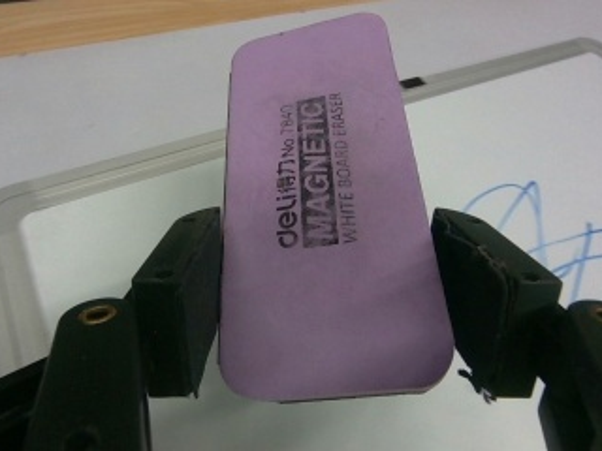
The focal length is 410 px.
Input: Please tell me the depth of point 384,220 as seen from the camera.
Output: 96 mm, roughly.
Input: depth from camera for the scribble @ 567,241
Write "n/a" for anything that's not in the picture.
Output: 219 mm.
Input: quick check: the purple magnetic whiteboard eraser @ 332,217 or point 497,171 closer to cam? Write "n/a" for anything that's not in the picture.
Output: The purple magnetic whiteboard eraser @ 332,217.
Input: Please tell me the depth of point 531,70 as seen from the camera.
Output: I'd estimate 305 mm.
